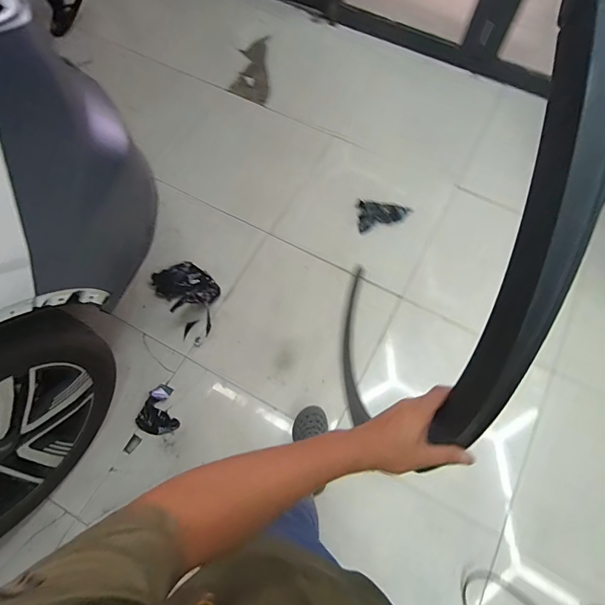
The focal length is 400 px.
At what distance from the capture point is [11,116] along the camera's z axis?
25.54 inches

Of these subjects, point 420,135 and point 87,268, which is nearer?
point 87,268

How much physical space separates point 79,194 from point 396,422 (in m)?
0.768

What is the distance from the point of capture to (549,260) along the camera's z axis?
1.079ft

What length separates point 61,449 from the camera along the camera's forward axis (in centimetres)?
124.8

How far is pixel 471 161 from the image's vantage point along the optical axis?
1662 millimetres

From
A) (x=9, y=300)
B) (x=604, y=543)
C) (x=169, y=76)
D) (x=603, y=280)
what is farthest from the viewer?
(x=169, y=76)

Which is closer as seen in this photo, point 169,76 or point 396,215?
point 396,215

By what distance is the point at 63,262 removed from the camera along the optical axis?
2.786ft

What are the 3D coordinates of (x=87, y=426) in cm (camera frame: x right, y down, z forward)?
(-70.1, 40.4, 130.0)

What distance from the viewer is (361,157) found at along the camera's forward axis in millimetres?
1799

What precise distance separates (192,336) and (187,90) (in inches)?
47.62

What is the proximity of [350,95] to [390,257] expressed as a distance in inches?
34.93

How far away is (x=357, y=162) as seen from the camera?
5.875 ft

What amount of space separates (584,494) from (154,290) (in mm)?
1796

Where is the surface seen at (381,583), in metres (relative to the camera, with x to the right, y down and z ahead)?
(0.233, 0.834, 1.182)

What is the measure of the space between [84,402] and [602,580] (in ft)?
5.819

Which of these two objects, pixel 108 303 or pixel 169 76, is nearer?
pixel 108 303

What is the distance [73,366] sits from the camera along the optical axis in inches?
43.11

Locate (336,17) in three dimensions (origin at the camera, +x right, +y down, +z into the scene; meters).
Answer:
(0.177, -1.476, 2.058)

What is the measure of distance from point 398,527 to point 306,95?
1.867m

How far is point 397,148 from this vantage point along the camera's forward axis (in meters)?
1.793

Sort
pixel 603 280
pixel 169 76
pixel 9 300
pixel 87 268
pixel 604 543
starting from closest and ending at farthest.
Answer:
pixel 9 300
pixel 87 268
pixel 604 543
pixel 603 280
pixel 169 76
